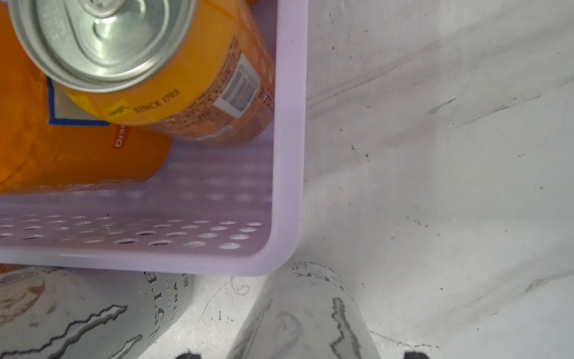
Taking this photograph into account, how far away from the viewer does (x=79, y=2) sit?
0.321 feet

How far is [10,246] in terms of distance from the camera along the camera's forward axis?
0.460 ft

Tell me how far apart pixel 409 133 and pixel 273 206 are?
0.108 meters

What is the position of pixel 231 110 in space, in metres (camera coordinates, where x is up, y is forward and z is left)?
(0.026, 0.137, 0.022)

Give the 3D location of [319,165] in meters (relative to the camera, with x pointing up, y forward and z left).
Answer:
(0.008, 0.202, -0.020)

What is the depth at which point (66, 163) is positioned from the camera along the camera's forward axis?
133 mm

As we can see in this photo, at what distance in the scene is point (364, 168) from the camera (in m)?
0.198

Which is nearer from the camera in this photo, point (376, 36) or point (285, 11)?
point (285, 11)

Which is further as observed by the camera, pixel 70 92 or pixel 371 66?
pixel 371 66

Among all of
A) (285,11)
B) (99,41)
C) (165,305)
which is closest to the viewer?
(99,41)

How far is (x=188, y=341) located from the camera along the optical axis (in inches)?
8.48

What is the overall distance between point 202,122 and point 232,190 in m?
0.084

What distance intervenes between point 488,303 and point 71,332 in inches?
7.95

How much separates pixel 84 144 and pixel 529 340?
24.2cm

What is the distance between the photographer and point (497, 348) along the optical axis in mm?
189

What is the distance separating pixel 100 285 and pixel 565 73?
0.252 metres

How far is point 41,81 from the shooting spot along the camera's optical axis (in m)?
0.114

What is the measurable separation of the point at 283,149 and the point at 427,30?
0.128m

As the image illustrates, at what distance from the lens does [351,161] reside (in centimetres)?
19.9

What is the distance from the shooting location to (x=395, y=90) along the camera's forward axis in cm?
19.4

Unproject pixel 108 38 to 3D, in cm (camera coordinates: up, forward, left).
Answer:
(3.7, 9.8, 5.0)

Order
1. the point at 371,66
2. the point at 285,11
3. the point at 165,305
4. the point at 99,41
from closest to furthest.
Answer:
the point at 99,41
the point at 285,11
the point at 165,305
the point at 371,66

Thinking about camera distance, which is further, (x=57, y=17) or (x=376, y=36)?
(x=376, y=36)
